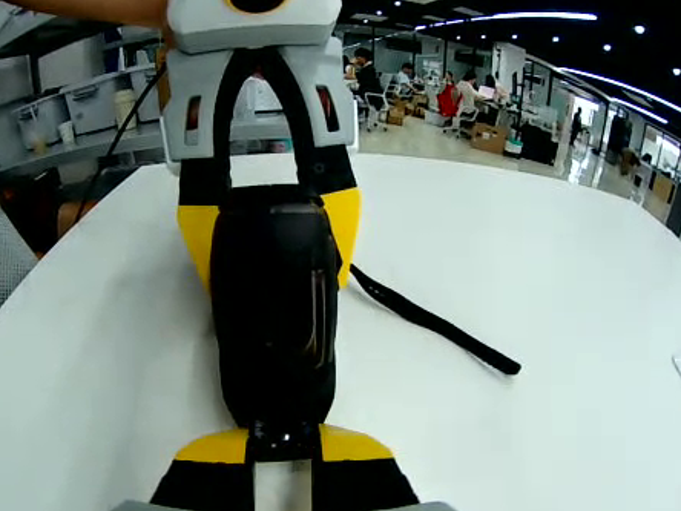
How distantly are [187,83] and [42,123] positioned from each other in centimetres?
140.8

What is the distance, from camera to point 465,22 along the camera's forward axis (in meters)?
4.439

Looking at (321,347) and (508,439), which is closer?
(321,347)

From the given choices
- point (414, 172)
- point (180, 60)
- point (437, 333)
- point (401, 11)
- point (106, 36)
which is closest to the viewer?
point (180, 60)

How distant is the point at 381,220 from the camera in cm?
31.5

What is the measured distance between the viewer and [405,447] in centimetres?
12.7

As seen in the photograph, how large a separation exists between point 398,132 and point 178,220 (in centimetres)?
441.2

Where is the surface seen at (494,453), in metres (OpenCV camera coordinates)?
(0.079, 0.093, 0.123)

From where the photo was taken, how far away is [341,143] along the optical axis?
154 mm

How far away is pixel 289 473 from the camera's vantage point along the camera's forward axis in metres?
0.111

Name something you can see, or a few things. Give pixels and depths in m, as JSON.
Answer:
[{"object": "tape measure", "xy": [275, 293], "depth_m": 0.105}]

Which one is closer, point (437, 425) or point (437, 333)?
point (437, 425)

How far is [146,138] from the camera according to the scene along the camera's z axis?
78.8cm

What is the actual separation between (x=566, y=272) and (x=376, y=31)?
19.540 feet

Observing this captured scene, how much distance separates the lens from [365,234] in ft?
0.945

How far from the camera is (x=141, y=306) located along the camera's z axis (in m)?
0.184

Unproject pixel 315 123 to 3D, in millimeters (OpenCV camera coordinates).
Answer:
(-11, -65, 150)

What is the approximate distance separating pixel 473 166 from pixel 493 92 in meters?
4.735
